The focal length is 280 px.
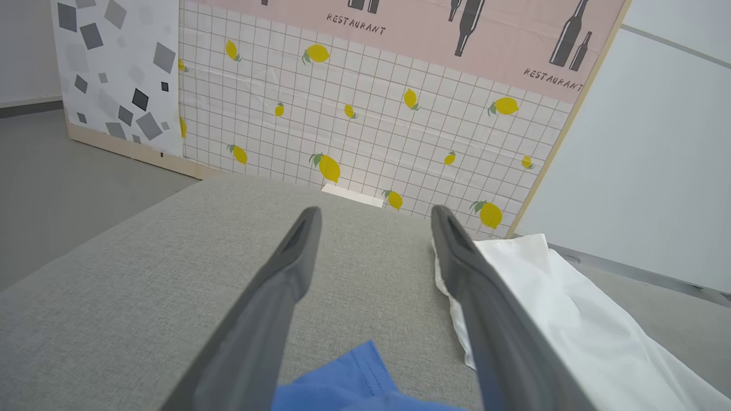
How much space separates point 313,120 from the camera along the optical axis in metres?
0.939

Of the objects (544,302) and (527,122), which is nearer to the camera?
(544,302)

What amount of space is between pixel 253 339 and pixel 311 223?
0.044 m

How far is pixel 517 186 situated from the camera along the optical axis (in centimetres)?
92.4

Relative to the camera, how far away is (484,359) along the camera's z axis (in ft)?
0.208

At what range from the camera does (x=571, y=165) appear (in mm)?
1048

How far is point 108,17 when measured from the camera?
35.03 inches

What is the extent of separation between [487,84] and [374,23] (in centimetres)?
37.7

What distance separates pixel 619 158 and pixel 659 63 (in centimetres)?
33.5

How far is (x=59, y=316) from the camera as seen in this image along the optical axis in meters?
0.208

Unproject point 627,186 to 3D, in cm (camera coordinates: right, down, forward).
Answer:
(101.6, -2.8, 104.6)

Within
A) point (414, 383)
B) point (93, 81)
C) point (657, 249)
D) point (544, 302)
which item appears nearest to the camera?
point (414, 383)

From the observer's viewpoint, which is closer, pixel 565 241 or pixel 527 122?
pixel 527 122

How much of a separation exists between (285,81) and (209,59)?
26.7 cm

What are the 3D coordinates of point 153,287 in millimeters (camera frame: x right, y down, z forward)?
(-192, 85, 249)

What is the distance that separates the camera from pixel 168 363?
0.195 m

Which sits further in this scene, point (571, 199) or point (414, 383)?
point (571, 199)

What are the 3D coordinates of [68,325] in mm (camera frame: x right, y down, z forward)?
(-230, 102, 203)

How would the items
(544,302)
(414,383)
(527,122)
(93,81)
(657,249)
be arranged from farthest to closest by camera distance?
(657,249) → (93,81) → (527,122) → (544,302) → (414,383)

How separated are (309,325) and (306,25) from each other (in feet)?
2.816

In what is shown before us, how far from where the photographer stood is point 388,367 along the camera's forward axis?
0.224 m

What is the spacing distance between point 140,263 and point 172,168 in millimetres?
1008

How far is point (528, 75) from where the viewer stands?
79.6 cm
